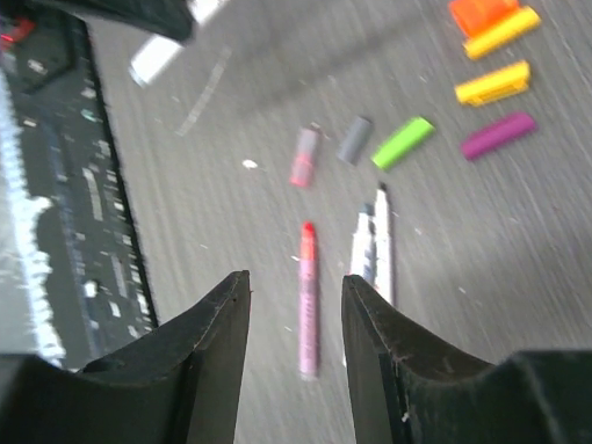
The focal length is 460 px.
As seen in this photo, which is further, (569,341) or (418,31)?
(418,31)

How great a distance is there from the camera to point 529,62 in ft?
0.89

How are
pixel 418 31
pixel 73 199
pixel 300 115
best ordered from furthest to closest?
pixel 73 199, pixel 300 115, pixel 418 31

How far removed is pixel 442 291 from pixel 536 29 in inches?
6.60

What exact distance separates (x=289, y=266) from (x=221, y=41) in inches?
7.38

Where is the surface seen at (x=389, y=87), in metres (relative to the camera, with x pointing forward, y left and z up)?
(0.304, -0.062, 0.090)

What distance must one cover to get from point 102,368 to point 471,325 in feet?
0.80

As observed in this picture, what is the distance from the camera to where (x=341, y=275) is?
1.003ft

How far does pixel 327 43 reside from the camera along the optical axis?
1.067ft

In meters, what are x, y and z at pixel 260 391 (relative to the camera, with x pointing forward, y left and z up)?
(0.322, 0.025, -0.120)

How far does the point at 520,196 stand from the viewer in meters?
0.27

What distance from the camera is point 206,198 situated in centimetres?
35.5

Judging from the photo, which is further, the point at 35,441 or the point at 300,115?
the point at 300,115

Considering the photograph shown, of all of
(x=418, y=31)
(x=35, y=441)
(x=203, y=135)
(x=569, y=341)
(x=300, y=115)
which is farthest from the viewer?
(x=203, y=135)

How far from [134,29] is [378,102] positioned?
0.24 metres

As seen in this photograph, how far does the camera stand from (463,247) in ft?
0.91

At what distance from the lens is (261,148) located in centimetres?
33.9

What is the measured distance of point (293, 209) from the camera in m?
0.33

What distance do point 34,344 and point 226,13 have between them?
0.34 m

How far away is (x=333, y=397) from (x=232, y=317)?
217mm

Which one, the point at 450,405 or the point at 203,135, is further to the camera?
the point at 203,135

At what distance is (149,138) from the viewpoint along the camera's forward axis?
1.259 ft

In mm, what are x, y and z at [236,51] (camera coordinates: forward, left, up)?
(356, 46, 132)
